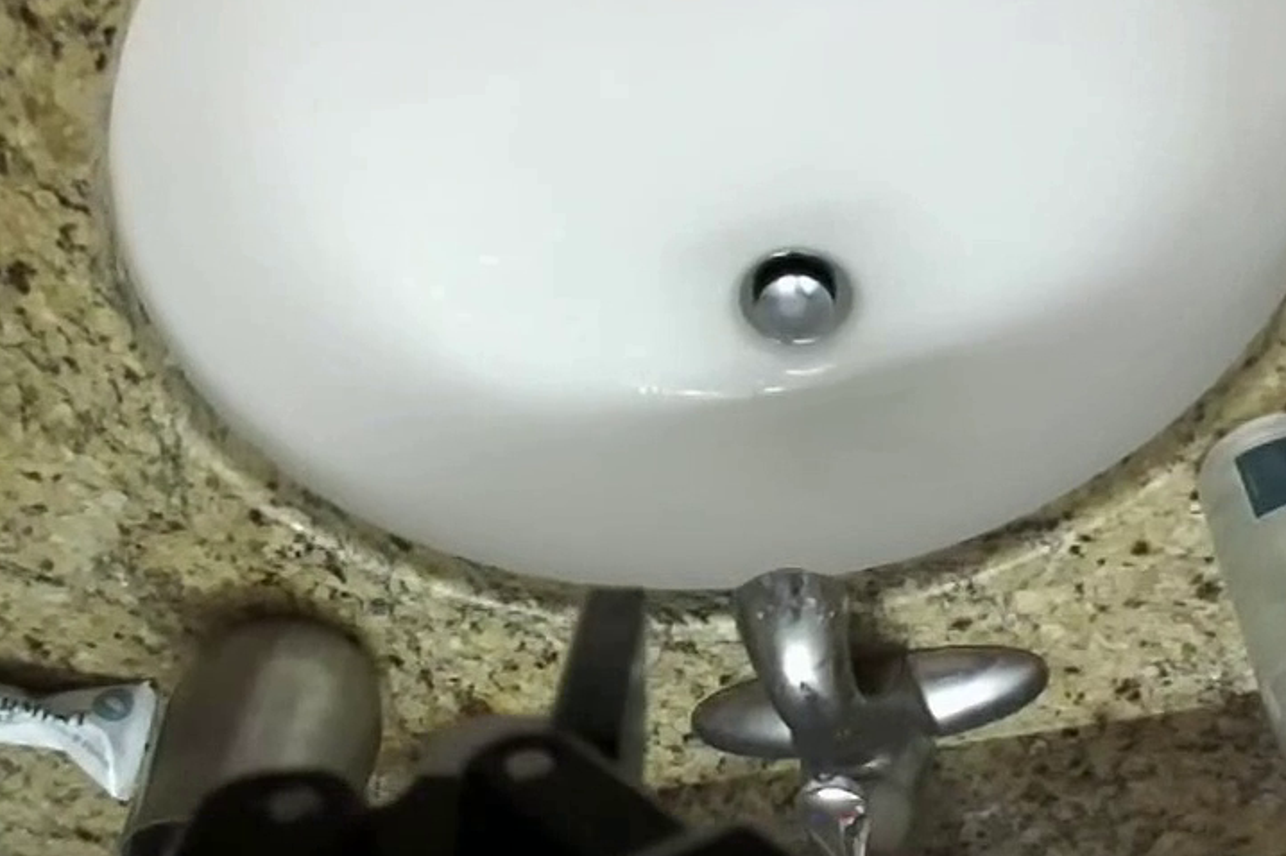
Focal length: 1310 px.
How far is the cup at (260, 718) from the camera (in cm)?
53.0
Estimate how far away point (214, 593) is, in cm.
56.5
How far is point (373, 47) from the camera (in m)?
0.404
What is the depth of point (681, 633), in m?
0.579
